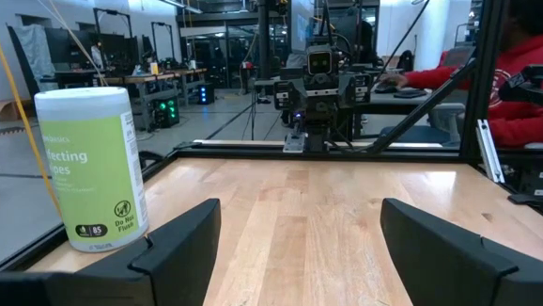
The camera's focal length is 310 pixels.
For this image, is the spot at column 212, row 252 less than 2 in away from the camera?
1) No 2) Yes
1
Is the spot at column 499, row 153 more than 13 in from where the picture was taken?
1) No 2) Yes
2
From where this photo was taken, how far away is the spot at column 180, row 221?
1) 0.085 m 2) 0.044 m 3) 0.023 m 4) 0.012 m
1
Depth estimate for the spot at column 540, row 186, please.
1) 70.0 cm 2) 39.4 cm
1
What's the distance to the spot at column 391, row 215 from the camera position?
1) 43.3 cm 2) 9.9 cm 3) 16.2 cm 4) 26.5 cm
2
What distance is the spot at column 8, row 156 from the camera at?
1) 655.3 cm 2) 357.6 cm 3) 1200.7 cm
2
